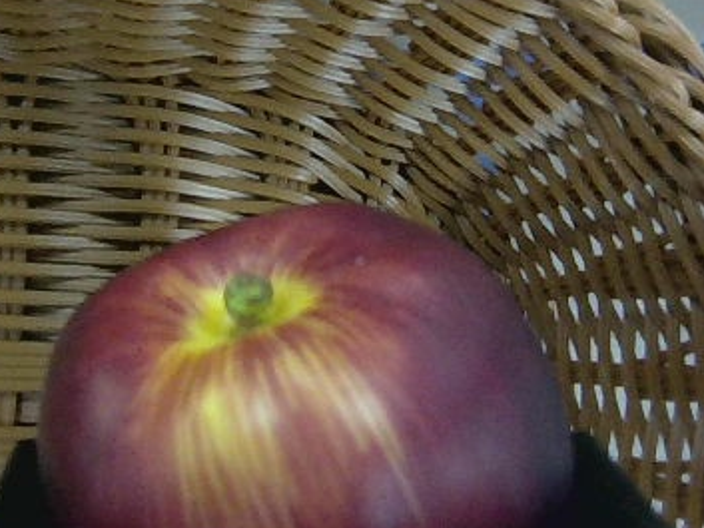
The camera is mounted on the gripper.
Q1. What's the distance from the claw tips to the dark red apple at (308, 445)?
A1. 4.6 centimetres.

